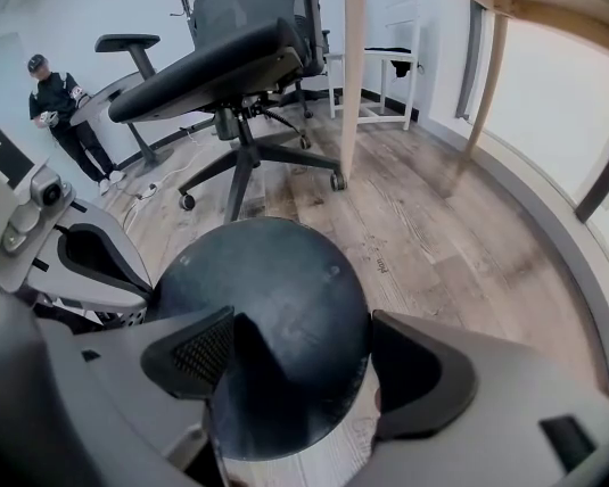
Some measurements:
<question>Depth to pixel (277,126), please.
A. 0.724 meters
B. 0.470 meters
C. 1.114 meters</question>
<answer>C. 1.114 meters</answer>
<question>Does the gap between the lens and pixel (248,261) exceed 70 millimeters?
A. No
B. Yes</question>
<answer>B. Yes</answer>
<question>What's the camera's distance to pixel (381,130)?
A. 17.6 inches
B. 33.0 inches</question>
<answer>B. 33.0 inches</answer>
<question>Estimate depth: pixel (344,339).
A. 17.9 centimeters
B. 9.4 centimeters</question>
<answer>B. 9.4 centimeters</answer>
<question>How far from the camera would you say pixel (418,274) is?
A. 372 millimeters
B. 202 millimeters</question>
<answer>A. 372 millimeters</answer>
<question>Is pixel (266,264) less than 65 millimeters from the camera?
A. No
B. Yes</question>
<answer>A. No</answer>
